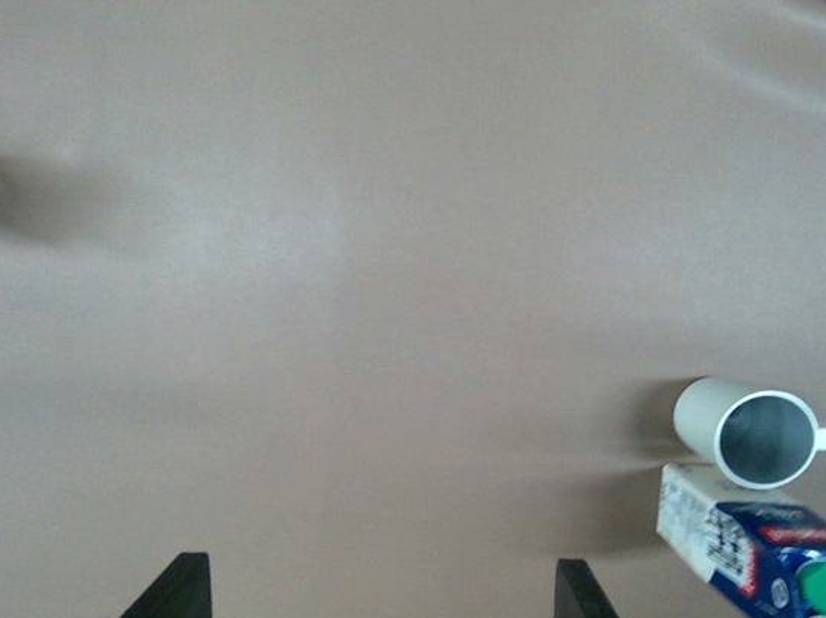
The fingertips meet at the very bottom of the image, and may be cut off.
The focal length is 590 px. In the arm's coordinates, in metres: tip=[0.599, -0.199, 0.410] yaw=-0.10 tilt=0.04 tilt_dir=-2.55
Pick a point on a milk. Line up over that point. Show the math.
Milk: pixel (772, 562)
Where the gripper would land: (422, 385)
Offset right in the picture ≈ 0.245 m
Offset up in the picture ≈ -0.103 m
Picture right, in the arm's axes = (cos(yaw), sin(yaw)) = (cos(-0.10), sin(-0.10)) = (0.995, -0.100)
Picture up, in the arm's axes = (-sin(yaw), cos(yaw)) = (0.100, 0.995)
Move = offset right × picture right + offset up × picture up = 0.245 × (0.995, -0.100) + (-0.103) × (0.100, 0.995) = (0.233, -0.127) m
Target = tip + move = (0.599, -0.199) + (0.233, -0.127) = (0.832, -0.326) m
Distance to move = √(0.233² + (-0.127)²) = 0.265 m
Lined up before the move (within 0.02 m)? 0.265 ≥ 0.02, so no
